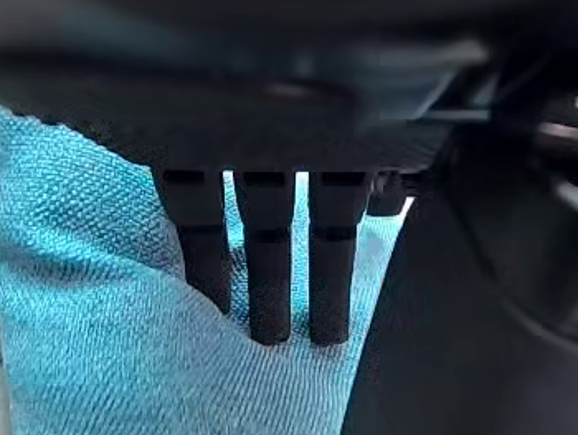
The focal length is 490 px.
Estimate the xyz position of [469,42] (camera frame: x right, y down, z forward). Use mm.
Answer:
(17, -17, 50)

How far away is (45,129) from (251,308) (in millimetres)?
71

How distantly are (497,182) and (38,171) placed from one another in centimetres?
11.7

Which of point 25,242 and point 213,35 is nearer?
point 213,35

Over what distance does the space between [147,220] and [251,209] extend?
3.0 centimetres

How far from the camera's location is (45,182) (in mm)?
129

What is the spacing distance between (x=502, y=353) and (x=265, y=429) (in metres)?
0.088

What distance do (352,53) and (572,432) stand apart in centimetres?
4.2

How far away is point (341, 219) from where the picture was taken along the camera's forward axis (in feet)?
0.391

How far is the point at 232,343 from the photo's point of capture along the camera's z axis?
0.125 m

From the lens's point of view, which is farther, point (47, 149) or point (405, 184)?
point (47, 149)

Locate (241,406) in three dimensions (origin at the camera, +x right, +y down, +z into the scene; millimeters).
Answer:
(-12, 48, 121)

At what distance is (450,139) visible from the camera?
5.9cm

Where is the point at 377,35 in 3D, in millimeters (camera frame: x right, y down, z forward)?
(8, -17, 50)

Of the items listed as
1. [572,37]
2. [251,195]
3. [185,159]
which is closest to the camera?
[572,37]

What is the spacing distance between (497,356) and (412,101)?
29 mm

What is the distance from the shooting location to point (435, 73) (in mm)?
53

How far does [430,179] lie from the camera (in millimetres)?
60

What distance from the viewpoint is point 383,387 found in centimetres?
6.2

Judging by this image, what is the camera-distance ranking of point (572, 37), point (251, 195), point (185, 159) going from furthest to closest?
point (251, 195) → point (185, 159) → point (572, 37)

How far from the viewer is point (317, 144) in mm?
68

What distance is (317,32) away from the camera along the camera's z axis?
0.049m

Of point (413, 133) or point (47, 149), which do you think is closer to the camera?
point (413, 133)
